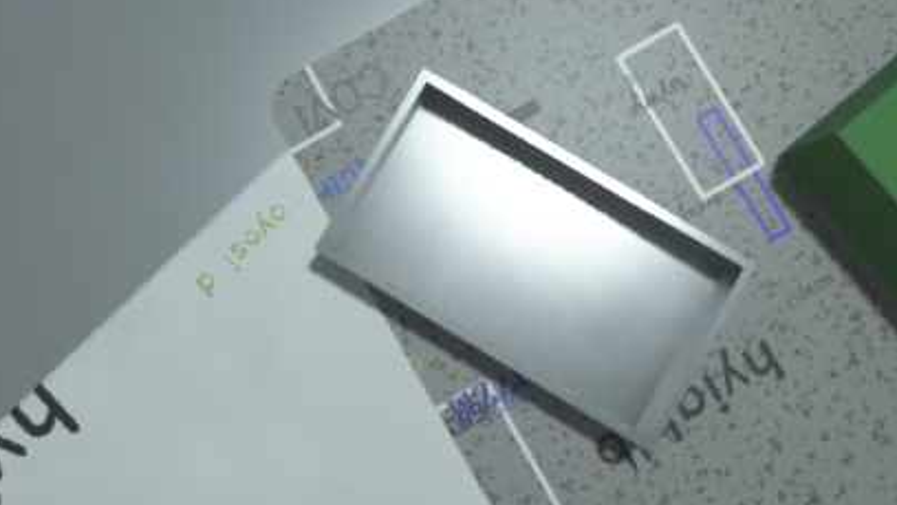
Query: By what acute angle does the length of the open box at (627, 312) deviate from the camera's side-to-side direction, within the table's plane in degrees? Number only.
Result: 31
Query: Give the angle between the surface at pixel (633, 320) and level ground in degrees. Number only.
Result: 0
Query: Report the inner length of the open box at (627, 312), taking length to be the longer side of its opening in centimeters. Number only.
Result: 15
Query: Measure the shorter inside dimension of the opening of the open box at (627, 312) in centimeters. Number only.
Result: 8
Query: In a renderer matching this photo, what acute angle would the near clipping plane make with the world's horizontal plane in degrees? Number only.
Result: 2
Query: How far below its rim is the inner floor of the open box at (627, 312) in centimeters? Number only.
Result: 3
